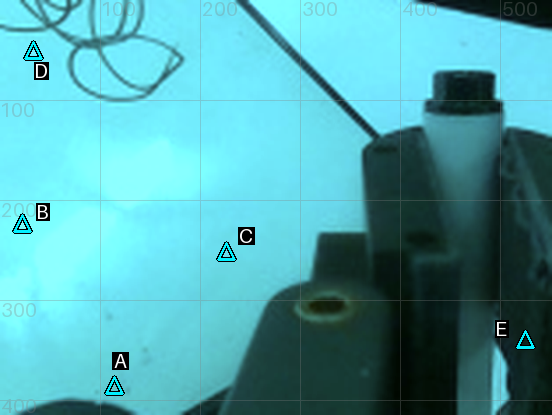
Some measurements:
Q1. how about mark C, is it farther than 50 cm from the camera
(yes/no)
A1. no

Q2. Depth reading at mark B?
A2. Around 21.2 cm.

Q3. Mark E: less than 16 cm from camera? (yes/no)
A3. yes

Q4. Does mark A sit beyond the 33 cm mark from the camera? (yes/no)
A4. no

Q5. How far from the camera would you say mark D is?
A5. Maybe 23.3 cm.

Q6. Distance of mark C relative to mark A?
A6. It comes to 5.0 cm.

